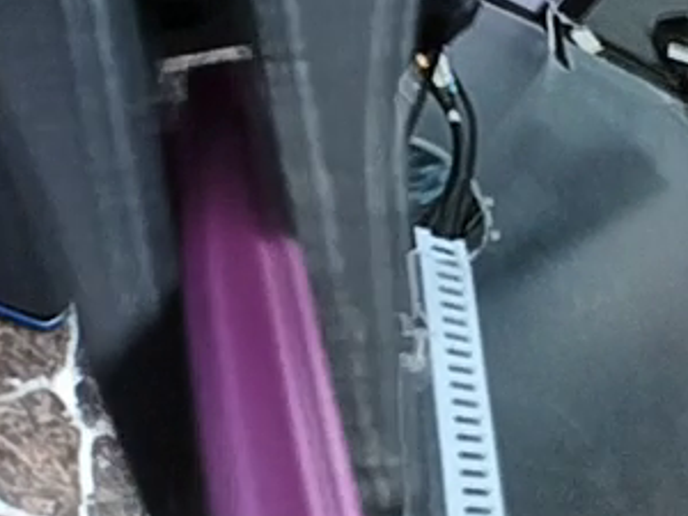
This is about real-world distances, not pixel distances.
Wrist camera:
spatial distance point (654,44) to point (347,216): 3331 mm
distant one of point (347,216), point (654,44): point (654,44)
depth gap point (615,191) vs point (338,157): 601 mm
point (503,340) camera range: 490 mm
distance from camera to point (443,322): 473 mm
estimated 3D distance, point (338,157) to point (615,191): 648 mm
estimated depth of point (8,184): 375 mm
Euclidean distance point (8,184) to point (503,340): 308 mm
